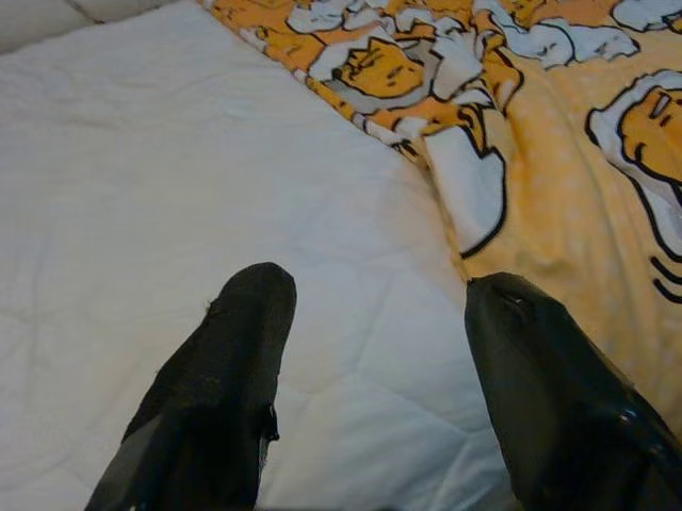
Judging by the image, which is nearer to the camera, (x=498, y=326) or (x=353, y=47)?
(x=498, y=326)

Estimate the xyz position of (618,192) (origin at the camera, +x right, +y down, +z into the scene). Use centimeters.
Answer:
(22.1, -5.4, 34.9)

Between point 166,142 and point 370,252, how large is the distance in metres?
0.34

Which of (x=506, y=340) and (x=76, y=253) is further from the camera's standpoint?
(x=76, y=253)

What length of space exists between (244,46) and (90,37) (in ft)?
1.31

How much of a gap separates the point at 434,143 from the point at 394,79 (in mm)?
243

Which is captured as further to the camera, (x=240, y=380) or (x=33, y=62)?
(x=33, y=62)

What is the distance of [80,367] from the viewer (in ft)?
1.04

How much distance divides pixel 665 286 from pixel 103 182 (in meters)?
0.55

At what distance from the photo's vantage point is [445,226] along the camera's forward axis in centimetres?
37.5

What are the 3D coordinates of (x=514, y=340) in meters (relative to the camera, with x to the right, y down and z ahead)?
(0.030, 0.014, 0.076)

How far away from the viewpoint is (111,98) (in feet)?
2.20

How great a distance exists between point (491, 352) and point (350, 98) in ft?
1.67

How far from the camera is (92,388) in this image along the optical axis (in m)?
0.31

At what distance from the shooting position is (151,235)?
0.41 m

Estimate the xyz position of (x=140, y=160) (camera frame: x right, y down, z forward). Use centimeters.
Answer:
(-24.5, -11.8, 52.1)

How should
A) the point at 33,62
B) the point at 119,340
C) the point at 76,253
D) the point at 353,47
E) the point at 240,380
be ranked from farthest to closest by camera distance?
the point at 33,62, the point at 353,47, the point at 76,253, the point at 119,340, the point at 240,380

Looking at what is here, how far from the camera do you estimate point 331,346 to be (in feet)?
1.02

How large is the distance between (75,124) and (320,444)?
58.9 centimetres

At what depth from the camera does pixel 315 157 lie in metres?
0.47

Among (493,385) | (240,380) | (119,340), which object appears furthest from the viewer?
(119,340)

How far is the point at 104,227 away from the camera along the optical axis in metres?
0.43

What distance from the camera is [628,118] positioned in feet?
1.38
